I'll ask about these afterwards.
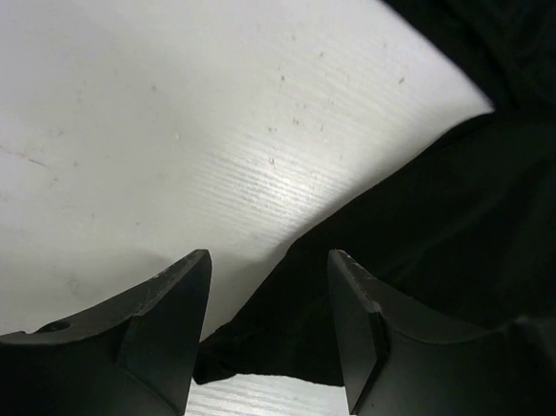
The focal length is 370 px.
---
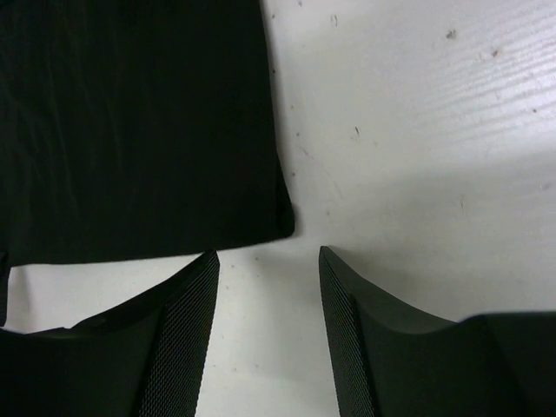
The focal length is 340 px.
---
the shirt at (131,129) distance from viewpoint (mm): 216
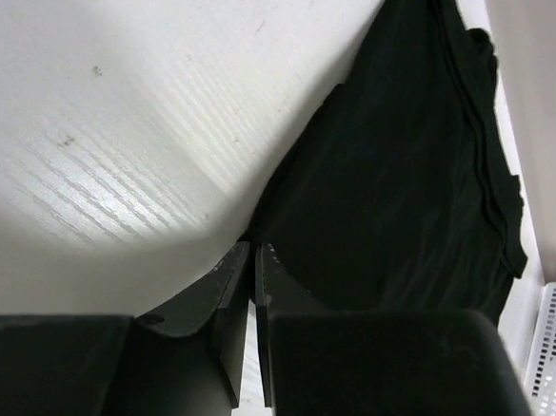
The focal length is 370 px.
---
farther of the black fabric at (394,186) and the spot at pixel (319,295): black fabric at (394,186)
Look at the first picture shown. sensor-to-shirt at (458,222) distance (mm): 228
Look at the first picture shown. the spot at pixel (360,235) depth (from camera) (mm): 208
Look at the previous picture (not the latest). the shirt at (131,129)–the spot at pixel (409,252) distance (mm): 181
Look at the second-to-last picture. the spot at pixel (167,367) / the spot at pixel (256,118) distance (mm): 111
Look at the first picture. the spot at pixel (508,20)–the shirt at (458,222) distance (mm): 149
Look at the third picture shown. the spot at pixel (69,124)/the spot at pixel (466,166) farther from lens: spot at pixel (466,166)
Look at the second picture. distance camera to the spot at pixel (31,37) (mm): 283
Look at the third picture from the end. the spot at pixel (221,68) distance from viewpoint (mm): 192
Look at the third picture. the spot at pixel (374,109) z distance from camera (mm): 229
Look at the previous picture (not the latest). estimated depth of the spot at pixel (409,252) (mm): 129
